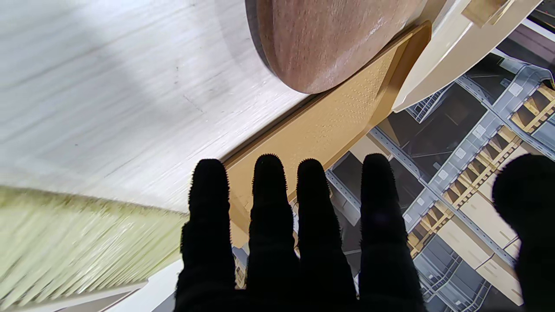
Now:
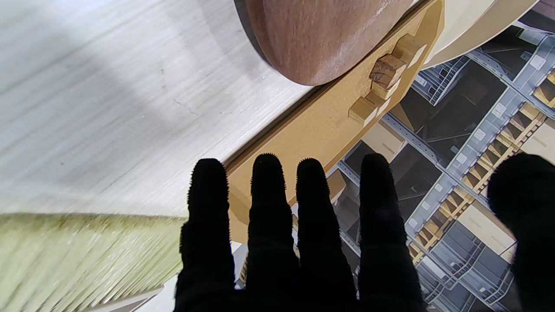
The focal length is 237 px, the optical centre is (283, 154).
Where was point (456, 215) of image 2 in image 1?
[436, 229]
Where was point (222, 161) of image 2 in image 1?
[220, 159]
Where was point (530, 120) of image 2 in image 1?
[507, 143]
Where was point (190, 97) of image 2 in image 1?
[198, 94]
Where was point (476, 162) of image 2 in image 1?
[456, 179]
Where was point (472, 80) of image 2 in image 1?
[456, 102]
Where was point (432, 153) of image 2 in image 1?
[415, 168]
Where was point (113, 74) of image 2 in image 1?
[135, 67]
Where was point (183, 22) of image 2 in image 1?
[200, 27]
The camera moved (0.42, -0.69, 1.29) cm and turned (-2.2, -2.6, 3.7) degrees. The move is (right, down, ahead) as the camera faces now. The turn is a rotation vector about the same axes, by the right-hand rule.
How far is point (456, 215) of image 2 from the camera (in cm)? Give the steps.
In image 1: (436, 229)
Lens distortion: small
Without the rotation = (436, 229) rotated by (2.2, 2.6, -3.7) degrees = (454, 211)
Disparity in y = 211 - 215 = -4 px, too small to triangulate
Depth: about 56.0 cm
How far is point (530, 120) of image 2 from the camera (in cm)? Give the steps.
In image 1: (507, 143)
Lens distortion: small
Without the rotation = (507, 143) rotated by (2.2, 2.6, -3.7) degrees = (528, 118)
Disparity in x = 528 - 530 = -2 px, too small to triangulate
Depth: about 52.4 cm
